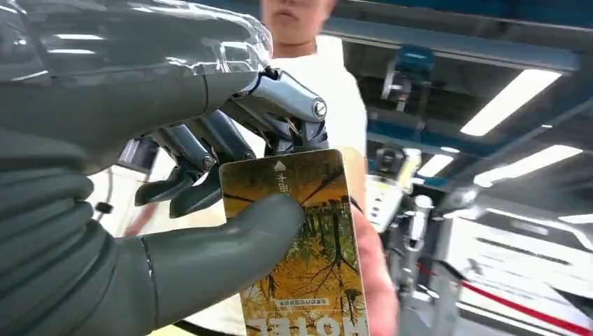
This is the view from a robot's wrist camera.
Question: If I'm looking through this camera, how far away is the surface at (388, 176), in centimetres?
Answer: 209.4 cm

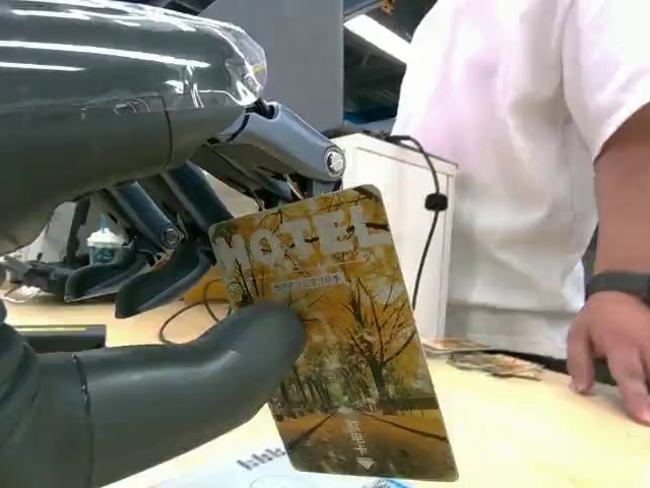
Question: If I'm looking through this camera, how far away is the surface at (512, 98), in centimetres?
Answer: 58.7 cm

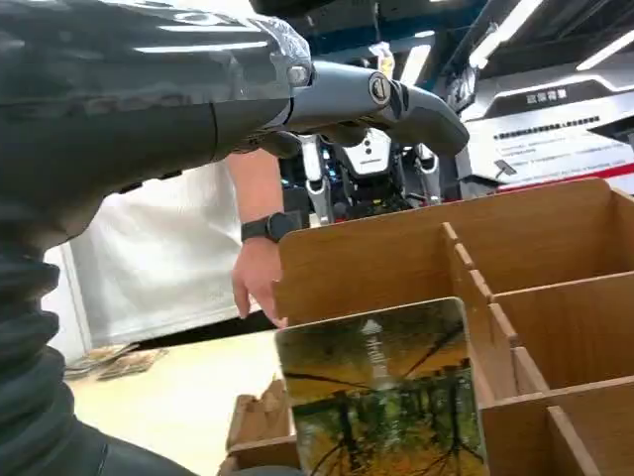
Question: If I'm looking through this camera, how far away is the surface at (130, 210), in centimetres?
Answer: 67.0 cm

